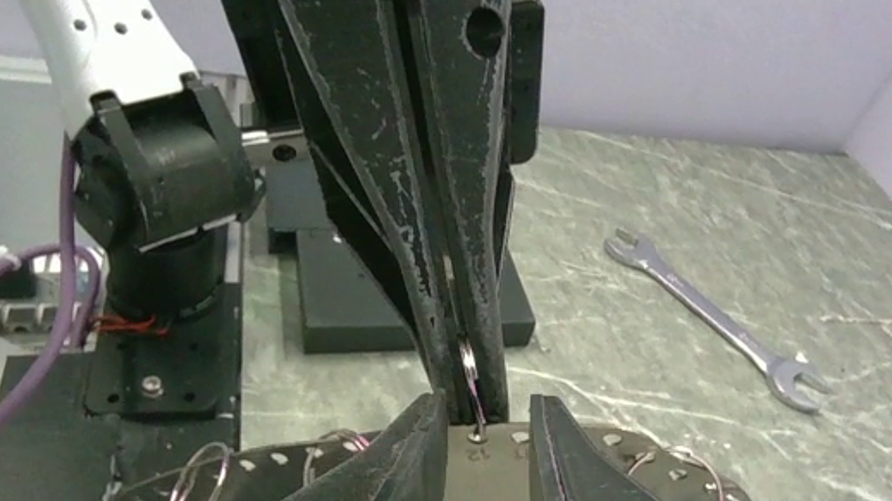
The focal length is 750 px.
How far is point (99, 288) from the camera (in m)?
0.47
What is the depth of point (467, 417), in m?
0.16
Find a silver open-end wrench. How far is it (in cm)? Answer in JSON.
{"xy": [629, 245], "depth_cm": 66.4}
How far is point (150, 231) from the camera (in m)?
0.39
